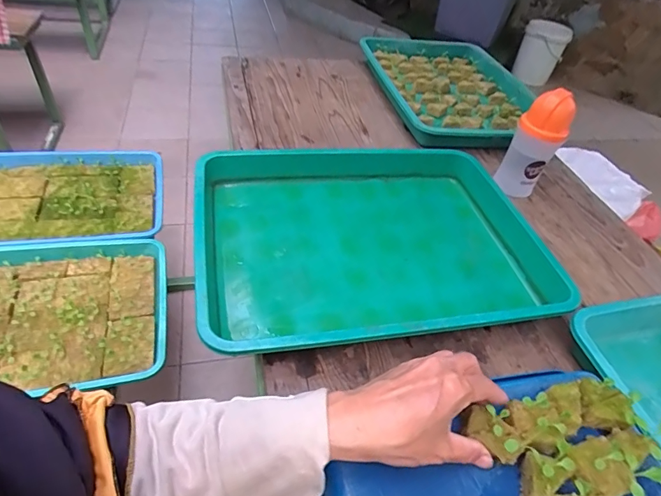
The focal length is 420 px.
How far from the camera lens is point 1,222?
0.853 metres

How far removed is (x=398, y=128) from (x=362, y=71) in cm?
21.8

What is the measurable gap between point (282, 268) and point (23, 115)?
2119 millimetres

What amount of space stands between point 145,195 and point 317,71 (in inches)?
18.77

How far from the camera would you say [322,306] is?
45.7cm

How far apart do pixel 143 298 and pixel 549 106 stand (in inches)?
28.85

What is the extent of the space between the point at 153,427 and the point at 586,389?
34.7 centimetres

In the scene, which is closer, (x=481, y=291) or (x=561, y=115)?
(x=481, y=291)

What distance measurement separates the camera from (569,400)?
34.6 cm

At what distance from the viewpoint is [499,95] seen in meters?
0.866

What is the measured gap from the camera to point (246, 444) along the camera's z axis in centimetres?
27.4

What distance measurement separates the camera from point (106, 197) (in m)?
0.940

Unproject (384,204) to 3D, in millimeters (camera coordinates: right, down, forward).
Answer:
(80, -63, 610)

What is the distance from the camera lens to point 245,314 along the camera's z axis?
1.432 ft

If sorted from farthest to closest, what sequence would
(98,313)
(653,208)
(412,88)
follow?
1. (653,208)
2. (412,88)
3. (98,313)

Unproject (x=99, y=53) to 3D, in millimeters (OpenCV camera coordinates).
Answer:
(-1334, -1123, 2399)

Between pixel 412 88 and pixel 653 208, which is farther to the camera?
pixel 653 208

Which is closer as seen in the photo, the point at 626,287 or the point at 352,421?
the point at 352,421

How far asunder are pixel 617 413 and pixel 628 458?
0.137ft

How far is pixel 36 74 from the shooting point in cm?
199.8

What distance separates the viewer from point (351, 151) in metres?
0.606

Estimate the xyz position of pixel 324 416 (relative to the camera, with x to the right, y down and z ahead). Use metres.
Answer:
(-0.004, 0.113, 0.279)

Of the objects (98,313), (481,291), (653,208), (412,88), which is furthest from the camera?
(653,208)
